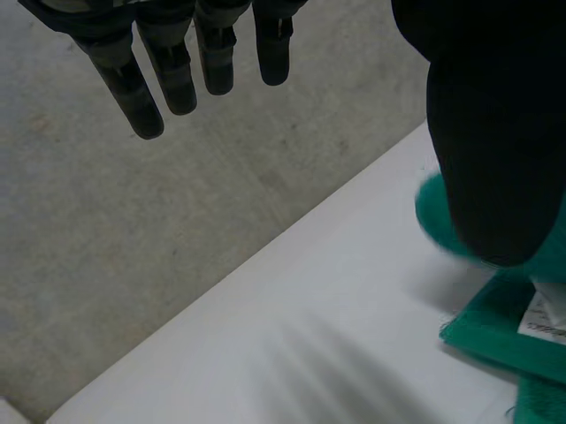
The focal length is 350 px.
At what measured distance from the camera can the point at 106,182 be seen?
2.013 ft

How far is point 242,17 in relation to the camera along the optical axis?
0.68 meters

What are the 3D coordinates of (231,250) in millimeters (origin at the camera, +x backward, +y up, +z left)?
(-700, -72, 106)

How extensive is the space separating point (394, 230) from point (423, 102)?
528 millimetres

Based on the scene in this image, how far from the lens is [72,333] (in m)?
0.61

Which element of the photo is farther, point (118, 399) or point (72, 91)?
point (72, 91)

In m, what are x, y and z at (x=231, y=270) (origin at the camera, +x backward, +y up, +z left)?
(-0.701, -0.113, 0.106)

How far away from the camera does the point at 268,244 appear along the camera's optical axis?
0.72 meters

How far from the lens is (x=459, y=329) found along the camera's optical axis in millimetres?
236

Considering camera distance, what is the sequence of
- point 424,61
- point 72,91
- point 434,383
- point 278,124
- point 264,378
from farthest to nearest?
point 424,61 > point 278,124 > point 72,91 > point 264,378 > point 434,383

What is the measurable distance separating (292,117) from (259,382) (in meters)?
0.54

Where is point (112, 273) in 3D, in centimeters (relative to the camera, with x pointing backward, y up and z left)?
(-62.7, -10.6, 31.1)

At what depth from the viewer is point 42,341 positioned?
59.6cm

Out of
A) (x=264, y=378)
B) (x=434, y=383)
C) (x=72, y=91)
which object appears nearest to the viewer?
(x=434, y=383)

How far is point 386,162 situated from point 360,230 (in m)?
0.28

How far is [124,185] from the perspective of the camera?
0.62m

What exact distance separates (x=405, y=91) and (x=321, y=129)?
0.24m

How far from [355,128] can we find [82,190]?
56.3 cm

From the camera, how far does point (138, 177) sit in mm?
631

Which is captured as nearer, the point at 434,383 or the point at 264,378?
the point at 434,383

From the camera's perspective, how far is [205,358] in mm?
446

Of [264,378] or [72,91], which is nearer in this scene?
[264,378]

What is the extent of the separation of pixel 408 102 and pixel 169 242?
62.8cm
